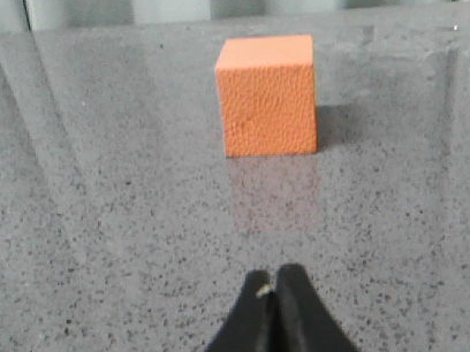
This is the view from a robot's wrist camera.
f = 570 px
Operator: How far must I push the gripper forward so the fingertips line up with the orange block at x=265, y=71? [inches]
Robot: 9.3
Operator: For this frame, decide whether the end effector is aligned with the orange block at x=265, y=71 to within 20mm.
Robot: Yes
